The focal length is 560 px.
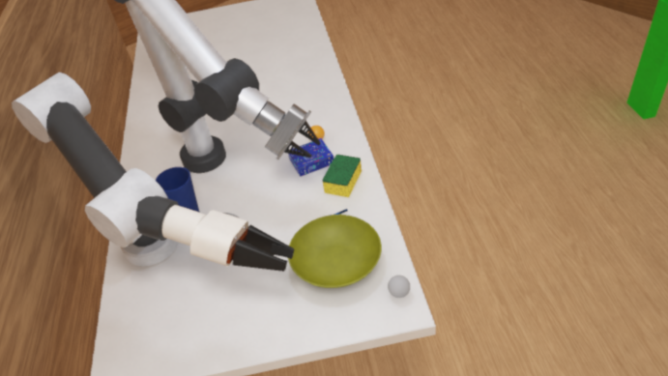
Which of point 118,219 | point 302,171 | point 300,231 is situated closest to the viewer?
point 118,219

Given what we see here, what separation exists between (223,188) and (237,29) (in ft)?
2.41

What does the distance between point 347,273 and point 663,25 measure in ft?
6.63

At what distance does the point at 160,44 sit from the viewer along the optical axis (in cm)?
110.4

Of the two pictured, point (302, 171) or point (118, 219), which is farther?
point (302, 171)

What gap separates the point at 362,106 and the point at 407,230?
0.88 meters

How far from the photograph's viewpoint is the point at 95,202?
2.702 feet

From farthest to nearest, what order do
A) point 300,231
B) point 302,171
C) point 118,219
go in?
point 302,171, point 300,231, point 118,219

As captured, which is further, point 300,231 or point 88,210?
point 300,231

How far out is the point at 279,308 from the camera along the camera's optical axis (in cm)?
100.1

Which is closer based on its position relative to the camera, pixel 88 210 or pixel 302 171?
pixel 88 210

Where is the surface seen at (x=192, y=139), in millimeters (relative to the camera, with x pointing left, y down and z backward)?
(315, -108, -1253)

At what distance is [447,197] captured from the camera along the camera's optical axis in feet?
7.78

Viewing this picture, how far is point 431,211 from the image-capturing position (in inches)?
91.53

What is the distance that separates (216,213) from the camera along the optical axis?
2.830 ft

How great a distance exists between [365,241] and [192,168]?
1.518 ft

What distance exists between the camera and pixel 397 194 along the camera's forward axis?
241.5 cm

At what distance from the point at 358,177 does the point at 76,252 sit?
62.2cm

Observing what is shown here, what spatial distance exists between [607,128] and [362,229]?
1.93m

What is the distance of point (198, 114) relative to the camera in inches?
47.80

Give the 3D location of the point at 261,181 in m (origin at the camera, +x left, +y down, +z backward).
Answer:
(0.162, -0.015, -1.255)

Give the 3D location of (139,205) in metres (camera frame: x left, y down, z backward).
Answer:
(0.291, 0.026, -0.837)

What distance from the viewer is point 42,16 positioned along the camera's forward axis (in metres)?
1.28
